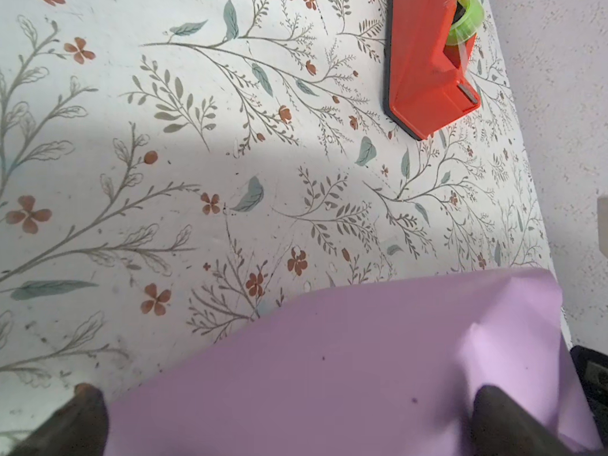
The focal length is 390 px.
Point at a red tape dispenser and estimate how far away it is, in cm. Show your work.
Location: (434, 8)
Opposite edges: (385, 46), (473, 48)
Size in pixels = √((473 - 385)² + (48 - 46)²) = 88 px
True size ≈ 8.1 cm
Depth = focal length × true size / size in pixels = 390 × 8.1 / 88 = 35.9 cm
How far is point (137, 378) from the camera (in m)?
0.168
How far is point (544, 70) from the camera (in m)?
0.674
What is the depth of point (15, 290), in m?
0.147
